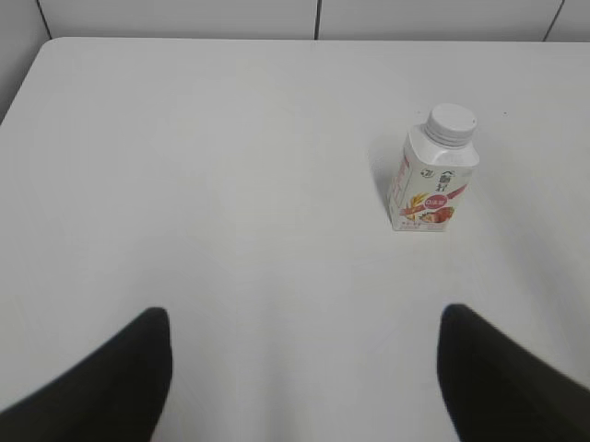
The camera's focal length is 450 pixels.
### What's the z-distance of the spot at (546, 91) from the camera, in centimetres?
Around 61.9 centimetres.

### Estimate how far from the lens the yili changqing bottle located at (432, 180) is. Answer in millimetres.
Maybe 404 millimetres.

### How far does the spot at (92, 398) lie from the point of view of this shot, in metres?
0.078 metres from the camera.

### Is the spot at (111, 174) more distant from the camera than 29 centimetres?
yes

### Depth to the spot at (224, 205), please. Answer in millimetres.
Depth: 452 millimetres.

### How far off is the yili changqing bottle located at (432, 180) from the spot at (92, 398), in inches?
Just about 14.4 inches.

